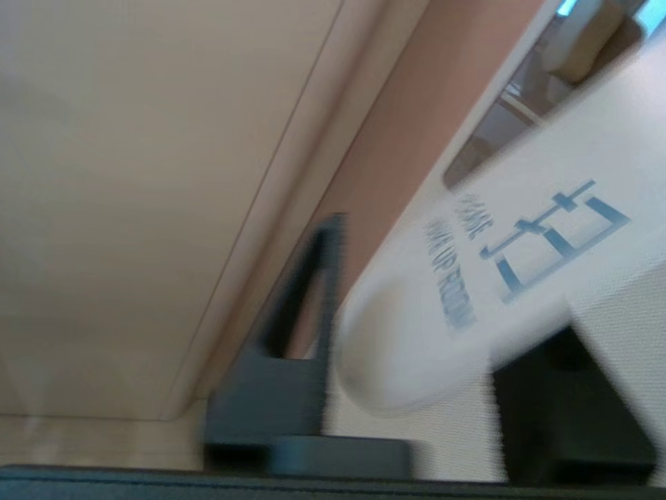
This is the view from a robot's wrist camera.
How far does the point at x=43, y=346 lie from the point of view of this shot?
Roughly 29.2 in from the viewpoint.
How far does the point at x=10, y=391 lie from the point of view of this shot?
Roughly 31.4 in from the viewpoint.
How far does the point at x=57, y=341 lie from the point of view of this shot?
Roughly 29.0 in from the viewpoint.
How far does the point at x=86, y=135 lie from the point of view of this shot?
Roughly 21.0 in from the viewpoint.
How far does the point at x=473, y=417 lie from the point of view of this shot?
Roughly 9.2 in from the viewpoint.
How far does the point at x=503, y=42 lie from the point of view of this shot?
Roughly 15.0 in from the viewpoint.
